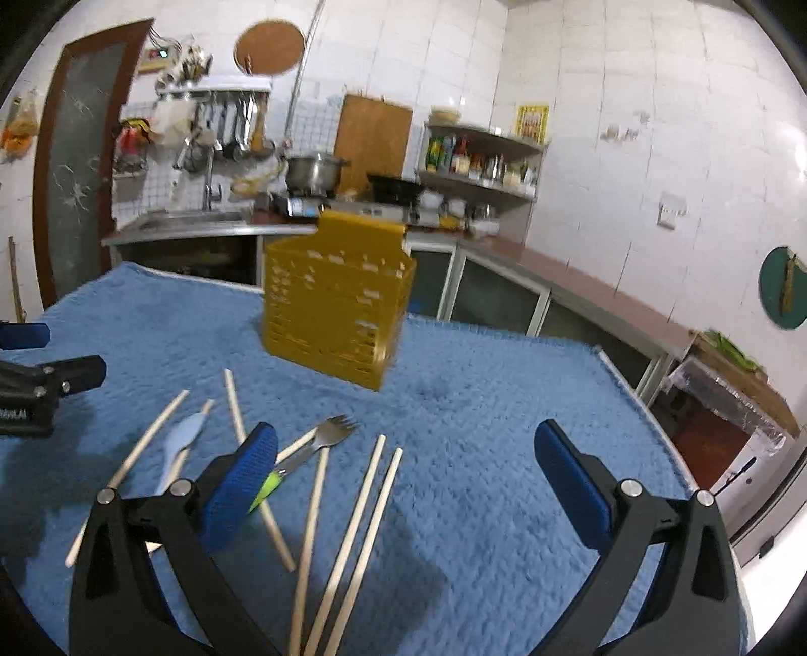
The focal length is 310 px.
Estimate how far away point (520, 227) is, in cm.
175.6
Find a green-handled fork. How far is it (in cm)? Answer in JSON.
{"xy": [331, 433], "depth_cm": 25.0}
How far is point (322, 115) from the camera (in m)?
1.306
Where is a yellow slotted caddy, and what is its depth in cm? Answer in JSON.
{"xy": [335, 308], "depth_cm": 30.4}
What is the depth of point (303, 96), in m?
1.197
